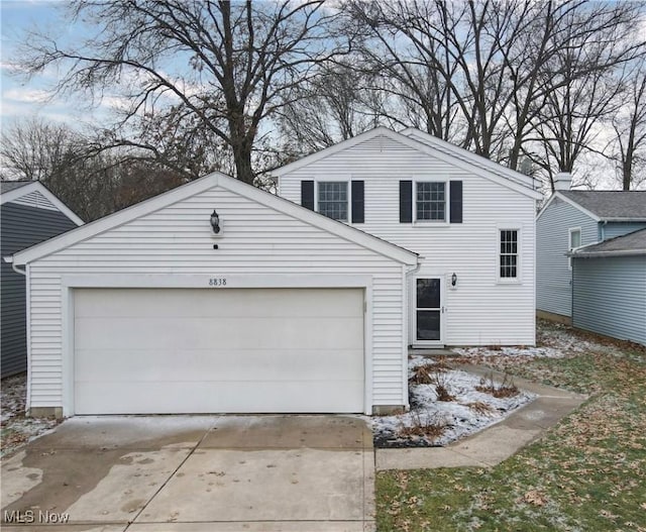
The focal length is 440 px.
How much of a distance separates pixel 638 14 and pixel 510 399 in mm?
20921

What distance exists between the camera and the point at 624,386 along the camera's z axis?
859cm

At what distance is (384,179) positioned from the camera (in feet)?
41.2

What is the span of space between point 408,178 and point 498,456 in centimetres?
859

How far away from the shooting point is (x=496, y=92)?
23.9 metres

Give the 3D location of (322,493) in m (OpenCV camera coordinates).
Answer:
(-0.01, 2.35, 4.58)

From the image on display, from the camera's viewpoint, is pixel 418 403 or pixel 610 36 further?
pixel 610 36

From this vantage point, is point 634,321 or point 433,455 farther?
point 634,321

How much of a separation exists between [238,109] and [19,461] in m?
16.0

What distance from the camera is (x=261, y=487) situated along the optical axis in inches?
186

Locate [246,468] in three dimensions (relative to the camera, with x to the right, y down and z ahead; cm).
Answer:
(-89, 236, 516)

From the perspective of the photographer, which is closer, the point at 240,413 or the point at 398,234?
the point at 240,413

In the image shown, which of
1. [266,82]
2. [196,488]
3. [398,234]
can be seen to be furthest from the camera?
[266,82]

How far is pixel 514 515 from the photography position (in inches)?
162

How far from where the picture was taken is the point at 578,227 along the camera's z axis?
55.6 ft

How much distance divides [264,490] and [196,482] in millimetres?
803

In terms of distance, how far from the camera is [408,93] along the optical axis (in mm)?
26156

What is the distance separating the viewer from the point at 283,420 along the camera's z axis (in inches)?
269

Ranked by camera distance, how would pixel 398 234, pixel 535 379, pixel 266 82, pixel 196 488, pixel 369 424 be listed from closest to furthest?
pixel 196 488 < pixel 369 424 < pixel 535 379 < pixel 398 234 < pixel 266 82

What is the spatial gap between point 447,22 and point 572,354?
19.5 meters

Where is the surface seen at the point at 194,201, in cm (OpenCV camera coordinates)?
(-206, -103, 710)

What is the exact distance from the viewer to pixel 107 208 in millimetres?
23562

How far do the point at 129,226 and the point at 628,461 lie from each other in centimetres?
752
